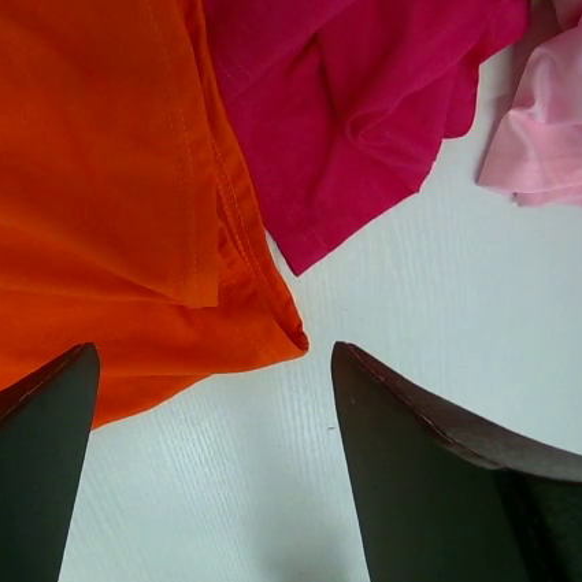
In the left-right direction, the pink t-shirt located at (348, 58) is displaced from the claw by 61 millimetres to the right.
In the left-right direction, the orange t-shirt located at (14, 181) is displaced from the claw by 97 millimetres to the left.
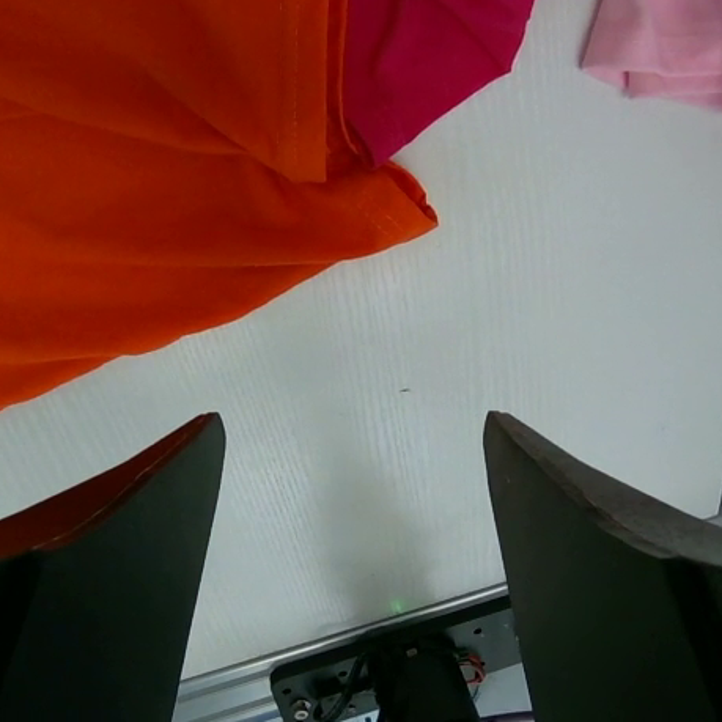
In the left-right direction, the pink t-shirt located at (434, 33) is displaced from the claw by 33 millimetres to the right.
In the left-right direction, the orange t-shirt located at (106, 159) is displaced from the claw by 100 millimetres to the left.
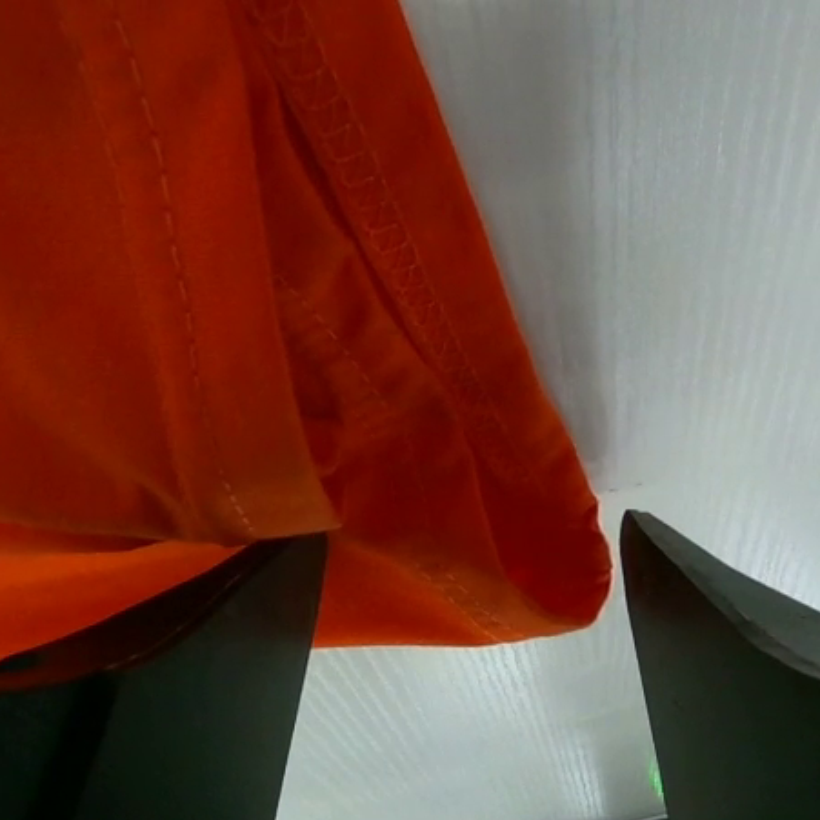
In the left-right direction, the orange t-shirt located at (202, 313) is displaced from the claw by 31 millimetres to the left.
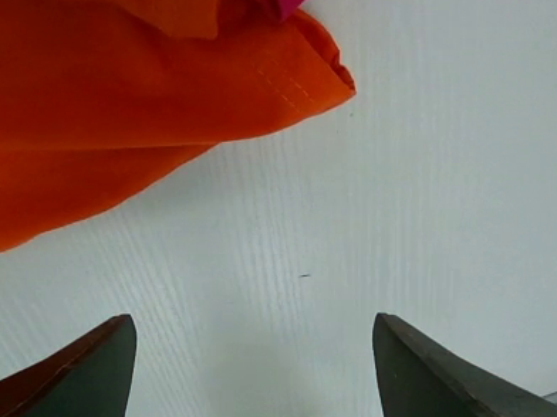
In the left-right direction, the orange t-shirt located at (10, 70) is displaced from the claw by 78 millimetres to the left.
